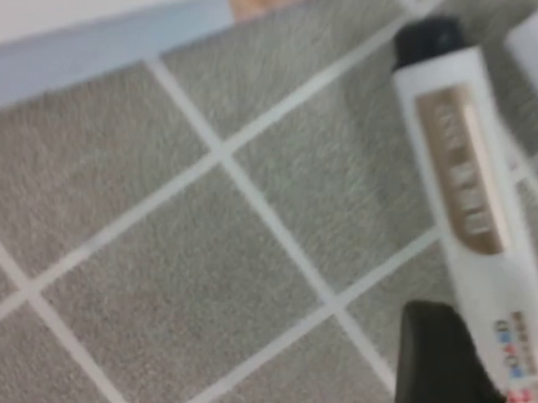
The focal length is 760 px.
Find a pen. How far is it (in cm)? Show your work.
Pixel: (488, 254)
Edges: (450, 272), (532, 248)
Size in pixels = √((532 − 450)² + (272 − 248)²) = 85 px
Physical size ≈ 1.6 cm
Distance = focal length × physical size ÷ size in pixels = 760 × 1.6 ÷ 85 = 14.3 cm
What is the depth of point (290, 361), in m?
0.15
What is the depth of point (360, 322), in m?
0.15
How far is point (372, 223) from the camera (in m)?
0.15
